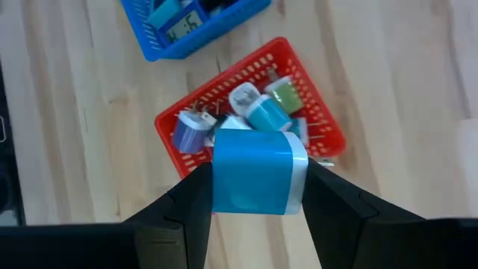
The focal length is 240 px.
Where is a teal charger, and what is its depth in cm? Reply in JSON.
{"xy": [257, 173], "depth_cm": 9.7}
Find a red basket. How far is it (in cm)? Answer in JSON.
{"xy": [328, 134], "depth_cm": 21.9}
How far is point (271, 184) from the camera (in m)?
0.099
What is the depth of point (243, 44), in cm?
28.0
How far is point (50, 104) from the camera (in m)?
0.365
